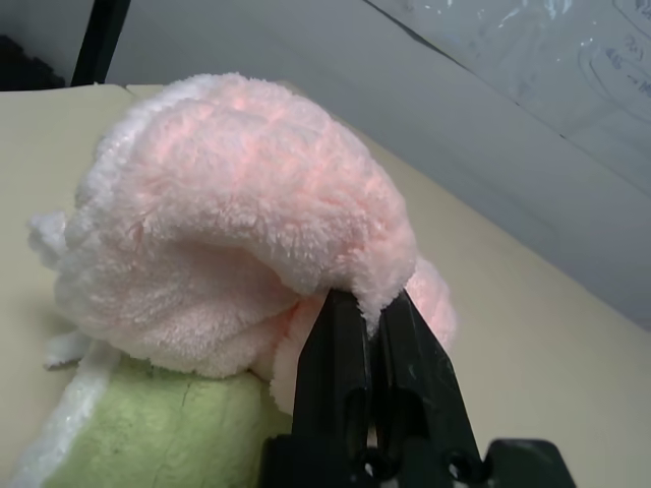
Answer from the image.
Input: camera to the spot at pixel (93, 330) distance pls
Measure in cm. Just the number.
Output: 10.8
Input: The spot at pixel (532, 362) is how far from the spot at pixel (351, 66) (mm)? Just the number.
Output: 1139
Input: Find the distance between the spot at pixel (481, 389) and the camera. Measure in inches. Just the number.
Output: 12.6
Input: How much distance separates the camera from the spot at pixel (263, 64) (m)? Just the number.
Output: 1.351
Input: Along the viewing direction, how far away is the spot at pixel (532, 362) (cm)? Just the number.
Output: 42.1
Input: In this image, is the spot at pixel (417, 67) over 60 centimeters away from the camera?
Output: Yes
